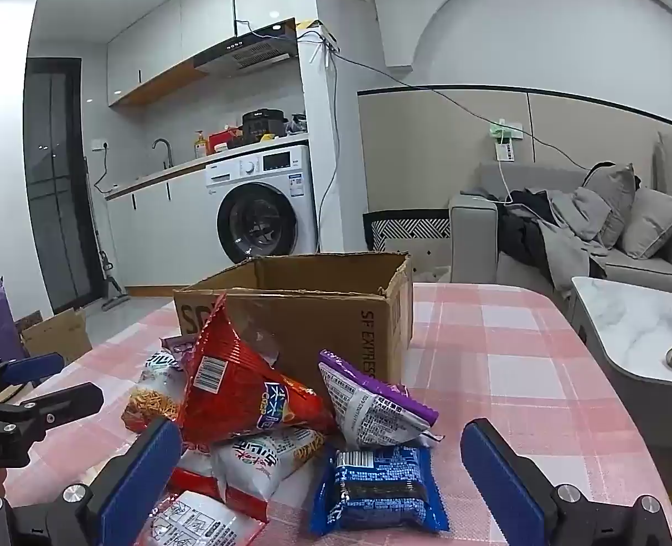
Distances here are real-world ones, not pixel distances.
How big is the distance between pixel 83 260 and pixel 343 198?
7.576 ft

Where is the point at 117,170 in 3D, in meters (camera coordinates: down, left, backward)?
(-1.049, 1.995, -2.598)

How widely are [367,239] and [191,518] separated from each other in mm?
2210

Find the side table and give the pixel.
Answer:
[638,333]

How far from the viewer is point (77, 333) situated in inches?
52.91

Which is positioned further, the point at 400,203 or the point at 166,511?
the point at 400,203

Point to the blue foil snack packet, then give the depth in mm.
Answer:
[380,488], 180 mm

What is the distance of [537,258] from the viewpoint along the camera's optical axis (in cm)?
126.2

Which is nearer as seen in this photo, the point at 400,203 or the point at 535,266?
the point at 535,266

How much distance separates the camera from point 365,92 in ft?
7.021

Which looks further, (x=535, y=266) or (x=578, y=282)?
(x=535, y=266)

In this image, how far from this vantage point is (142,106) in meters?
2.695

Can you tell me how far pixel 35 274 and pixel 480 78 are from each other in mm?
3023

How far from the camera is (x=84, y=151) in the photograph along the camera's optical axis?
2.263 m

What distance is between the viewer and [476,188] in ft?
6.458

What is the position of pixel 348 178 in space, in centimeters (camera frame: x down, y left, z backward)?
(-57.1, -7.8, -200.6)

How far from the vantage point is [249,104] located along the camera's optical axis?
2376 mm

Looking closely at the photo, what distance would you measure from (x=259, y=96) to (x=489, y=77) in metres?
1.656

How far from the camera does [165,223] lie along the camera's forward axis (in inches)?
91.80
